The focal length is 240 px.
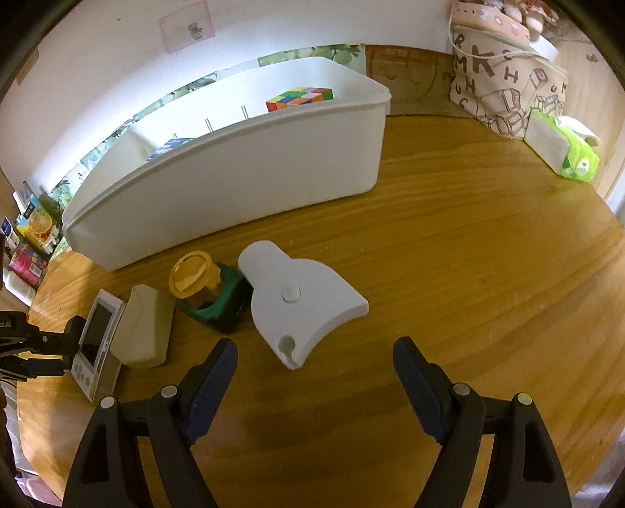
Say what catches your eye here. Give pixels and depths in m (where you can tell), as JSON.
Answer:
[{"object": "green tissue pack", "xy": [563, 152]}, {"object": "patterned bag", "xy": [508, 86]}, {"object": "white bin", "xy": [234, 188], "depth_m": 0.153}, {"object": "colour cube", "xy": [301, 98], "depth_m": 0.200}, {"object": "green bottle", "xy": [207, 289], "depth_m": 0.120}, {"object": "cream block", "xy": [145, 332], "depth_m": 0.127}]

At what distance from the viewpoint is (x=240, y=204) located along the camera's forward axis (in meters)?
0.168

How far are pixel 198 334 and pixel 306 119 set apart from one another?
0.153 metres

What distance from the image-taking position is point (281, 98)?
20.9cm

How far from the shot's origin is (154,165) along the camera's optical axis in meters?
0.115

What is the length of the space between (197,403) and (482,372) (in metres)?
0.145

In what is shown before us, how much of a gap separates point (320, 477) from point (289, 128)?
0.196 metres

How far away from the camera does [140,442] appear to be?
4.21 inches

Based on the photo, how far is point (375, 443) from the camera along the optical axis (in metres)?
0.101

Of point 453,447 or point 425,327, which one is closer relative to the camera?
point 453,447

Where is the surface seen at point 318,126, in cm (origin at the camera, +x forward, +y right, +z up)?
(12.4, 0.2, 9.0)

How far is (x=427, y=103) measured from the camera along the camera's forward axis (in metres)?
0.289

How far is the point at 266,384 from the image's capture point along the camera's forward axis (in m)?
0.126

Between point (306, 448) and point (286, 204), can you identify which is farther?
point (286, 204)

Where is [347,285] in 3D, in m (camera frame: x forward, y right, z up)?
(0.129, 0.017, -0.005)

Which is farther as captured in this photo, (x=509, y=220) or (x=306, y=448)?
(x=509, y=220)

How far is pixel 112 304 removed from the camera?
0.140m
